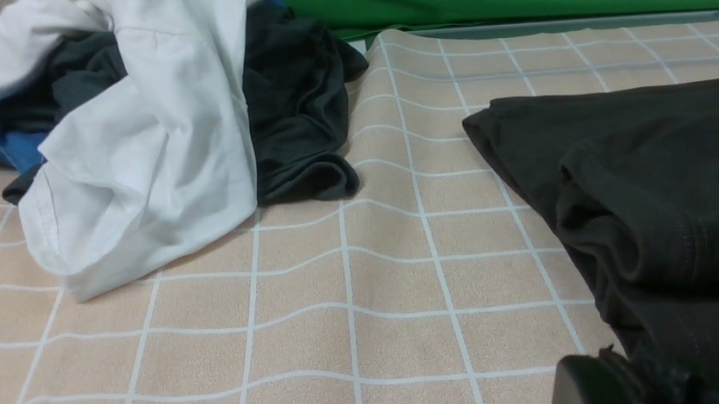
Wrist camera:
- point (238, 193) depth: 0.424m
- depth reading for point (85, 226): 0.394m
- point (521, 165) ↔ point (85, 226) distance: 0.238m
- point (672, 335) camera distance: 0.310m
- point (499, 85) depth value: 0.548m
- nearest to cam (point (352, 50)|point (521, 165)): point (521, 165)
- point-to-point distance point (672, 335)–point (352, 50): 0.339m
